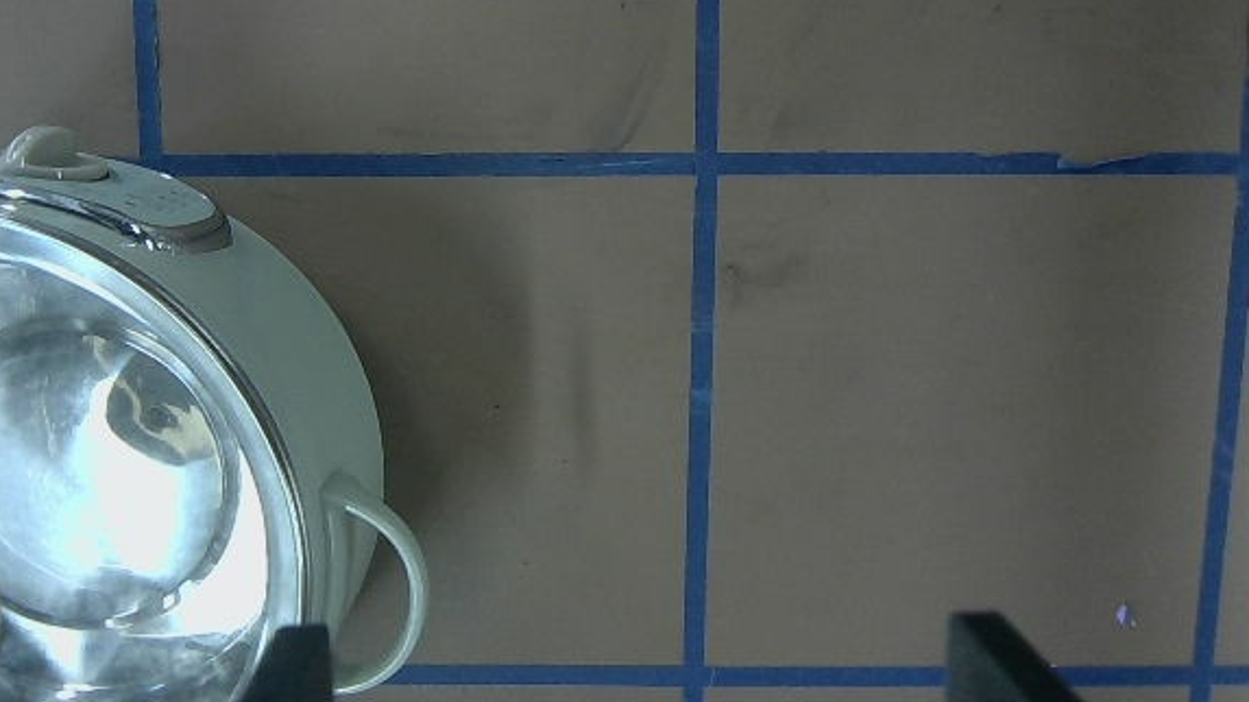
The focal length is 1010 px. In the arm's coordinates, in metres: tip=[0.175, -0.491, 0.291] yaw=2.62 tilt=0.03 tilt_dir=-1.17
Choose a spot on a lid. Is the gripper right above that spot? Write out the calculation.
Lid: pixel (40, 397)
Where the gripper would land: (599, 345)
Error right in the picture ≈ -0.203 m
Error up in the picture ≈ -0.002 m
Picture right, in the arm's axes = (cos(yaw), sin(yaw)) = (cos(2.62), sin(2.62)) = (-0.867, 0.498)
Picture up, in the arm's axes = (-sin(yaw), cos(yaw)) = (-0.498, -0.867)
Move = error right × picture right + error up × picture up = -0.203 × (-0.867, 0.498) + (-0.002) × (-0.498, -0.867) = (0.177, -0.099) m
New position = tip + move = (0.175, -0.491) + (0.177, -0.099) = (0.352, -0.590) m
Distance to move = √(0.177² + (-0.099)²) = 0.203 m
Lined up (within 0.02 m)? 0.203 ≥ 0.02, so no
